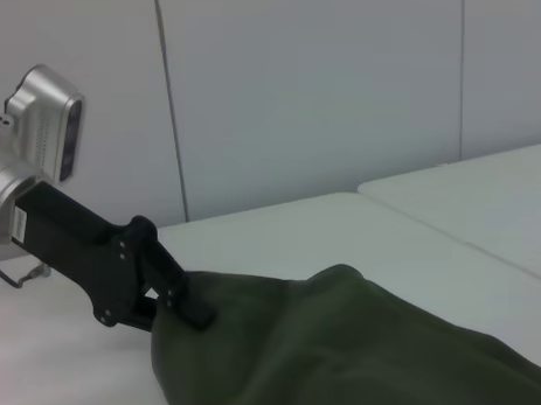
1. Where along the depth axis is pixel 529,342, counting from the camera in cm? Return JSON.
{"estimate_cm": 48.6}
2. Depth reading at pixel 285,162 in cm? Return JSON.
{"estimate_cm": 87.4}
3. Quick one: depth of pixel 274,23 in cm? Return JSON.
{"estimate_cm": 81.9}
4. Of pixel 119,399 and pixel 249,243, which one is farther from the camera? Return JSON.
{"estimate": "pixel 249,243"}
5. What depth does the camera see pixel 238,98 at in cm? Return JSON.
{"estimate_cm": 82.9}
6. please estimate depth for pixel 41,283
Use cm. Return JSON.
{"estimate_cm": 67.4}
